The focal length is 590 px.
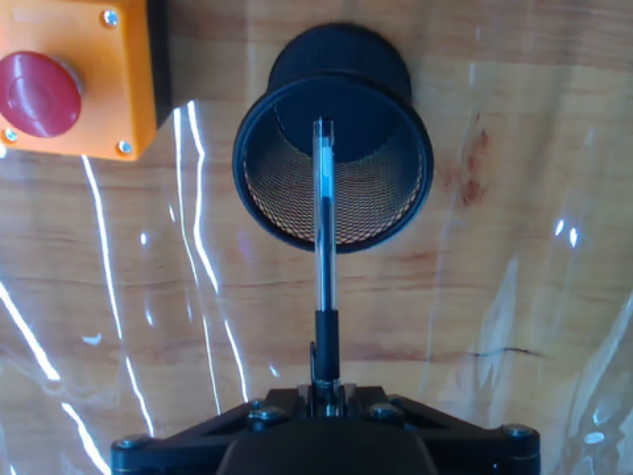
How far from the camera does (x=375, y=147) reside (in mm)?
344

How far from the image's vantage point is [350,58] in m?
0.266

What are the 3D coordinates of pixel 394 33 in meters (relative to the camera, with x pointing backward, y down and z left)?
(-0.313, -0.108, -0.041)

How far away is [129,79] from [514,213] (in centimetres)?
23.4

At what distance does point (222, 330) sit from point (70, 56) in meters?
0.232

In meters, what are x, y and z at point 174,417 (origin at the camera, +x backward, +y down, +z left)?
(-0.505, 0.150, 0.118)

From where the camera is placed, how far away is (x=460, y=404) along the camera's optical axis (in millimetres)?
464

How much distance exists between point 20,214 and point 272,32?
0.213 meters

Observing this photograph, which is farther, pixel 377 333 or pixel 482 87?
pixel 377 333

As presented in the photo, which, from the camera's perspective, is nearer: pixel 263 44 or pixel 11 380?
pixel 263 44

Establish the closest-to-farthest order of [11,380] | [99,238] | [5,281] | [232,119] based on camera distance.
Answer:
[232,119], [99,238], [5,281], [11,380]

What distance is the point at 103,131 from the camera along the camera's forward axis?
0.954ft

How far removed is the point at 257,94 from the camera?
339 millimetres

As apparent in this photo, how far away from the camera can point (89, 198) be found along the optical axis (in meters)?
0.389

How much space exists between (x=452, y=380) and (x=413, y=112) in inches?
10.63

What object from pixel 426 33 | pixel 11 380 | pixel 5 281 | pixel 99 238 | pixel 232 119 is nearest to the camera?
pixel 426 33

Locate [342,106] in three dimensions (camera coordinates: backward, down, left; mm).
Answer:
(-332, -73, -14)

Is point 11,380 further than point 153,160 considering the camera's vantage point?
Yes

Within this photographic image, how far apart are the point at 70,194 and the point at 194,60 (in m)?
0.128

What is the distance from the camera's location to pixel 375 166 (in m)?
0.333

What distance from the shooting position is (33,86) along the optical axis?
10.20 inches

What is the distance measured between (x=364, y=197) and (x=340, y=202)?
14 millimetres

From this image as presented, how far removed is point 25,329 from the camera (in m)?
0.462
